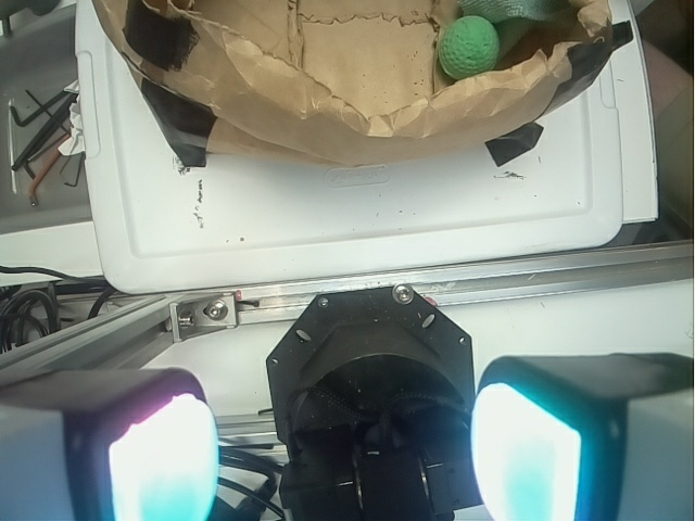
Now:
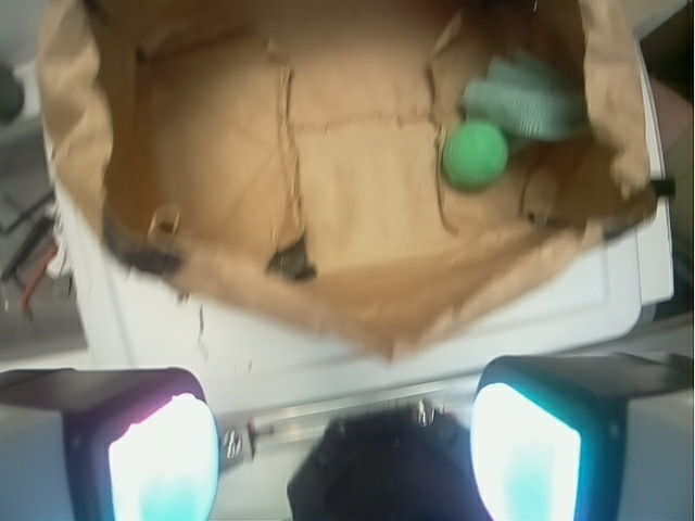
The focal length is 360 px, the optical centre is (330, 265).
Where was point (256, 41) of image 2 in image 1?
out of view
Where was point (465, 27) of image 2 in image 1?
out of view
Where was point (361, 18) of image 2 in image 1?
out of view
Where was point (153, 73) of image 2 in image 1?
out of view
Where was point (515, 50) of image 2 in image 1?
out of view
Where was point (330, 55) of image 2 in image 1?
out of view
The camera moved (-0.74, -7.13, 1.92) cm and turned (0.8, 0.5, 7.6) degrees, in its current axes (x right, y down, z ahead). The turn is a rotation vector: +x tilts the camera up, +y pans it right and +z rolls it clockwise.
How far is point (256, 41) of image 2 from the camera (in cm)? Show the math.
Same point in image 1: out of view, so can't triangulate
Depth ≈ 25.7 cm
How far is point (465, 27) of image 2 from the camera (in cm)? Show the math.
Same point in image 1: out of view, so can't triangulate
Depth ≈ 23.9 cm
